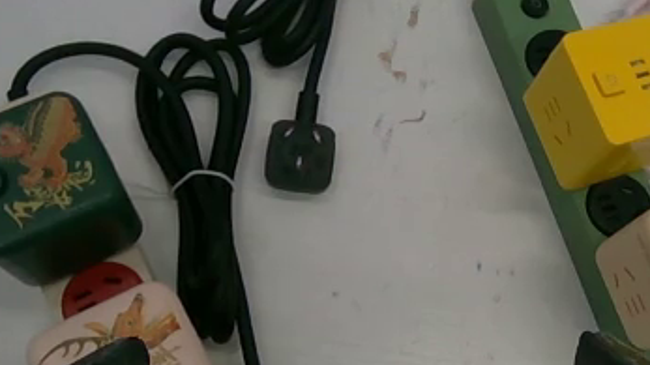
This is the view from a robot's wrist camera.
After the dark green cube at pixel column 36, row 184 and the yellow cube plug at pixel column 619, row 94 trade places, the yellow cube plug ends up on which side of where it started in the image, left or right? Answer: Left
Which side of the dark green cube at pixel column 36, row 184 would I tap, right or left as seen in the image, to move it closer to the yellow cube plug? Answer: Left
If pixel rows were numbered from the bottom of the photo upward, which of the dark green cube at pixel column 36, row 184 or the yellow cube plug would sit on a lower-numbered row? Answer: The dark green cube
After mirroring the image left-to-right, is the green power strip on the left or right side? Answer: Left
Was the camera aimed too far right to have the green power strip centred? Answer: No
